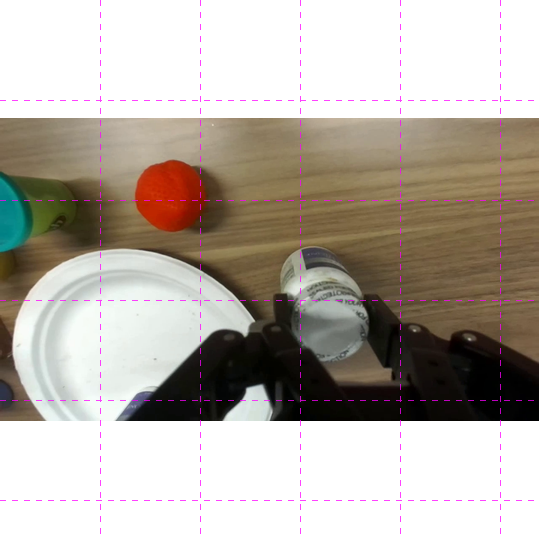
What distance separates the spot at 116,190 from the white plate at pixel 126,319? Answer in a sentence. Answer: My estimate is 10.6 cm.
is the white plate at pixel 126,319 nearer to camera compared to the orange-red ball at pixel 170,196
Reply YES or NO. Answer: NO
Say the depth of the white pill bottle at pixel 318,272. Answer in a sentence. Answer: That's 17.1 cm.
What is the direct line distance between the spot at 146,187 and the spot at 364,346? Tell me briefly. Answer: Close to 19.6 cm.
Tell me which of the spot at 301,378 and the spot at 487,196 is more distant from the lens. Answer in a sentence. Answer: The spot at 487,196 is farther.
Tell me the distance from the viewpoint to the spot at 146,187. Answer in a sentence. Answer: It's about 18.7 cm away.
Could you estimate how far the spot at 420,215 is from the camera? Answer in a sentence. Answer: The camera is 21.5 cm from the spot at 420,215.
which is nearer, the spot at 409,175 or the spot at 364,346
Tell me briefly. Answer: Going with the spot at 409,175.
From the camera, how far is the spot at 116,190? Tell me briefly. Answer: 23.2 cm.
